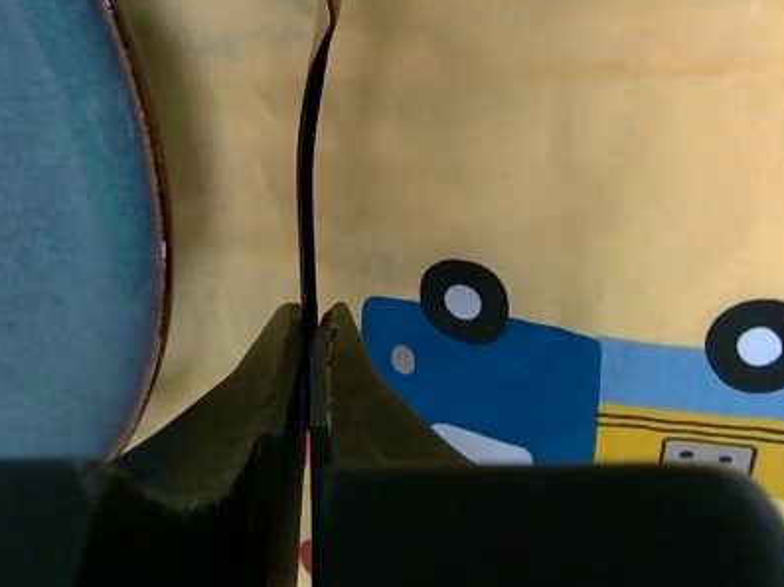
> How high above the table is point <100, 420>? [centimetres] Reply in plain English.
Its height is 2.4 centimetres.
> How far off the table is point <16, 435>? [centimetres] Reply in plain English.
It's 1.9 centimetres up.
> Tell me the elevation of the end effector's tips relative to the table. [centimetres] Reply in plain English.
I'd estimate 1.7 centimetres.
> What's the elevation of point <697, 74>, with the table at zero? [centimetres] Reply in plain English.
Its height is 0.0 centimetres.
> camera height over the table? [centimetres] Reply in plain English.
It's 13.9 centimetres up.
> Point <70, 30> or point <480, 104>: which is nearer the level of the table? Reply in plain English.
Point <480, 104> is lower.
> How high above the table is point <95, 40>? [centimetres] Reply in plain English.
Its height is 2.4 centimetres.
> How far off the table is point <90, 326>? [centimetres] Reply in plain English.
It's 2.0 centimetres up.
